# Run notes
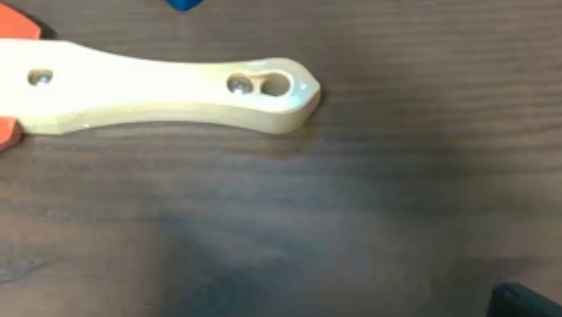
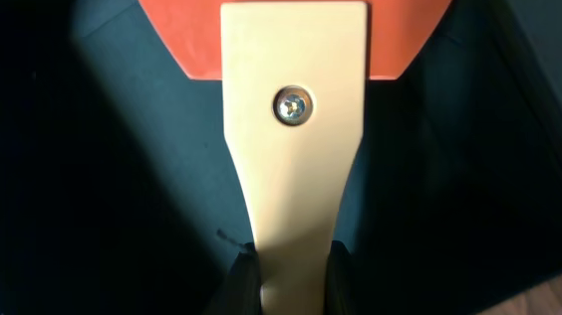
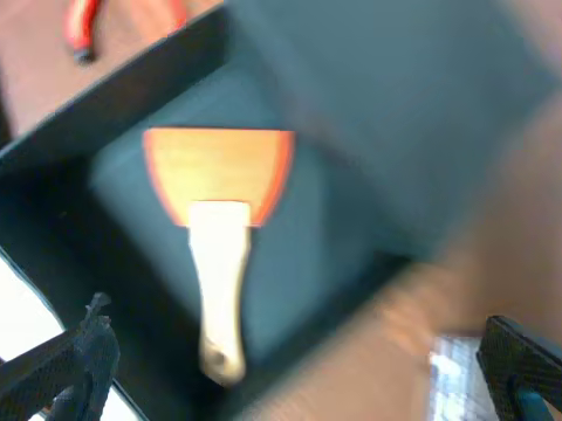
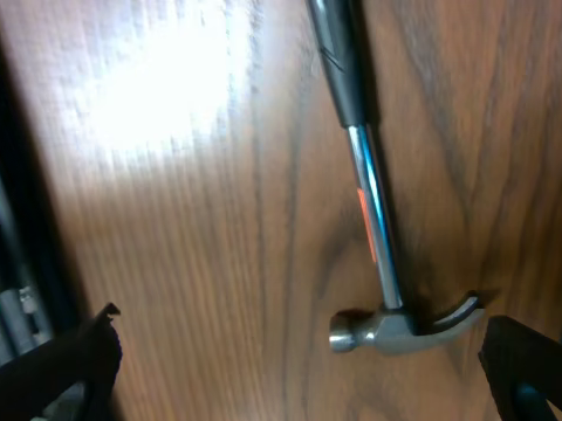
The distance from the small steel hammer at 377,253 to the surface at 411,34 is 85mm.
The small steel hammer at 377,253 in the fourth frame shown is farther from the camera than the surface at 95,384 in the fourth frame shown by 68mm.
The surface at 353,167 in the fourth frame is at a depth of 156mm.
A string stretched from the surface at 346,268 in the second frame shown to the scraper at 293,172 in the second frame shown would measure 28mm.
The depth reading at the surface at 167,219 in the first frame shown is 199mm.
